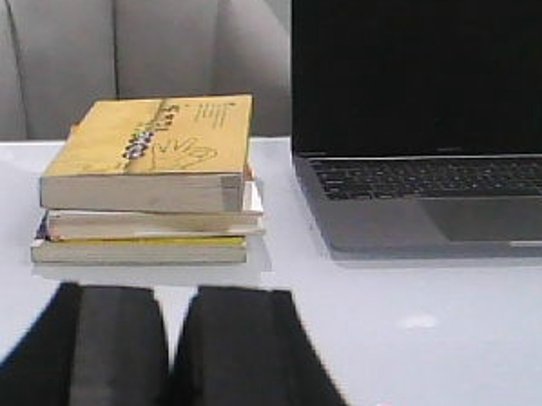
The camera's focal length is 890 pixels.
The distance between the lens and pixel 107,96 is 45.9in.
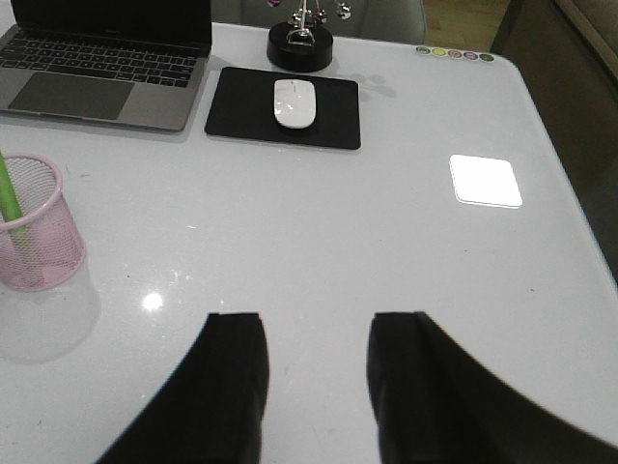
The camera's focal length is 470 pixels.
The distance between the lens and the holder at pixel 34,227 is 15.6in.
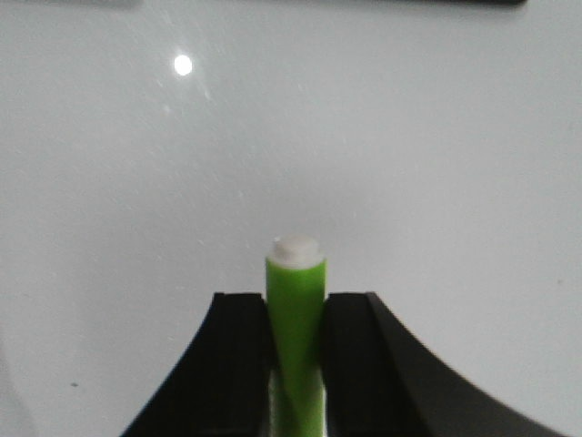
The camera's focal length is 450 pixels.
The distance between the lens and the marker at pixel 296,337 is 4.3in.
